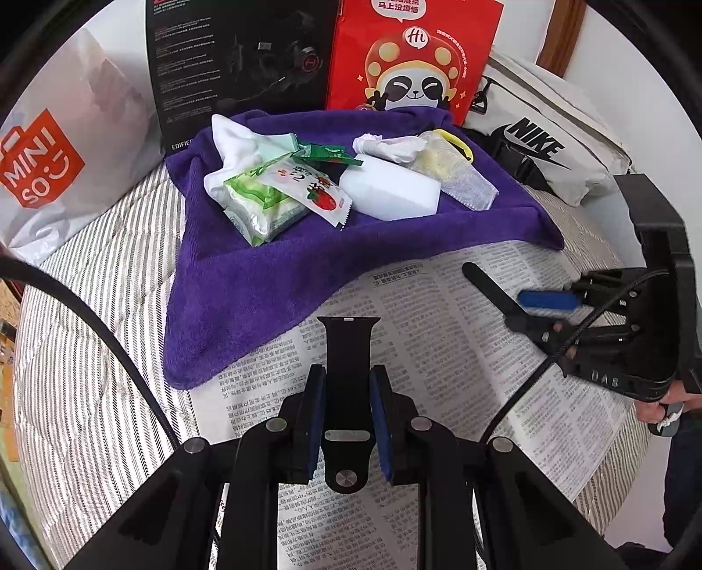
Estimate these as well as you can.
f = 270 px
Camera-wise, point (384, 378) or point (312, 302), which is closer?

Point (384, 378).

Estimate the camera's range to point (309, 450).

It's about 0.072m away.

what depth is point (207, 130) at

The depth is 0.223m.

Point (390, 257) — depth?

About 0.192m.

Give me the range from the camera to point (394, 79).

Somewhere near 0.254m.

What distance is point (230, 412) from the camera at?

It's roughly 0.137m from the lens.

